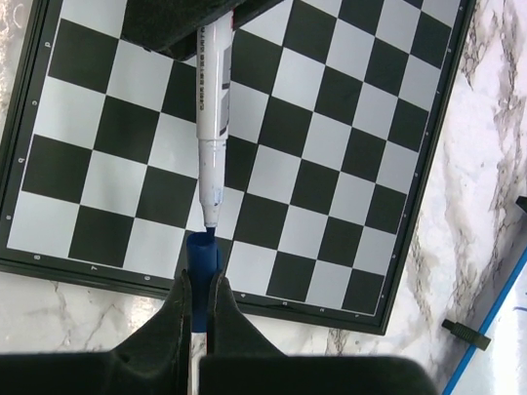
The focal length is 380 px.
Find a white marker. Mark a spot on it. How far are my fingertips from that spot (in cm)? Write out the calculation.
Where the fingertips would meet: pixel (204, 286), depth ≈ 14.9 cm
White marker: pixel (212, 53), depth ≈ 10.7 cm
Ahead = object depth − fingertip depth = 10.7 − 14.9 = -4.2 cm
Right of the fingertips ≈ 0.4 cm
Down from the fingertips ≈ -7.1 cm
Total distance = √(ahead² + right² + down²) = √((-4.2)² + 0.4² + (-7.1)²) = 8.3 cm
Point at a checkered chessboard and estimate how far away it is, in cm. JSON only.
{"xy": [336, 87], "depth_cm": 28.8}
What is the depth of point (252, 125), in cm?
27.1
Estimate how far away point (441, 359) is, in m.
0.386
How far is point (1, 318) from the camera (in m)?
0.257
